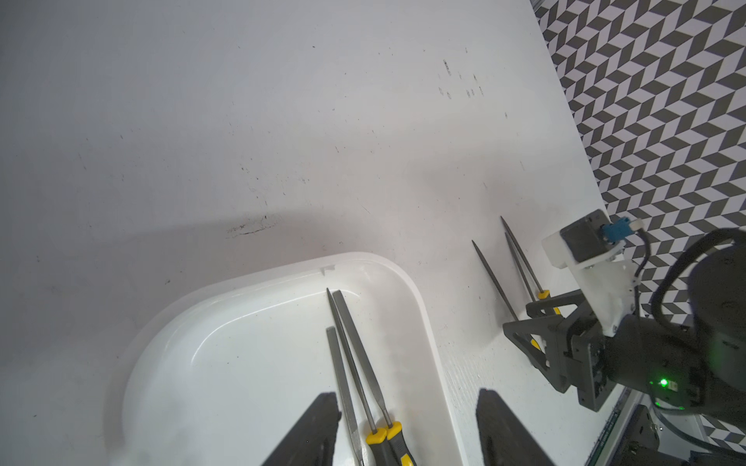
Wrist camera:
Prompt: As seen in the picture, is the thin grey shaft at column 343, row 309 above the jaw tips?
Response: Yes.

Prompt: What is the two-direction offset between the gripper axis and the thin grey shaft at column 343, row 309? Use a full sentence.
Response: The in-plane displacement from the gripper axis to the thin grey shaft at column 343, row 309 amounts to 1.6 inches to the left and 2.8 inches down.

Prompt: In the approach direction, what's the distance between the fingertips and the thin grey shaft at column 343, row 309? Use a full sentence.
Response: Moving straight along its axis, the tool tip reaches the level of the thin grey shaft at column 343, row 309 after 4.9 inches.

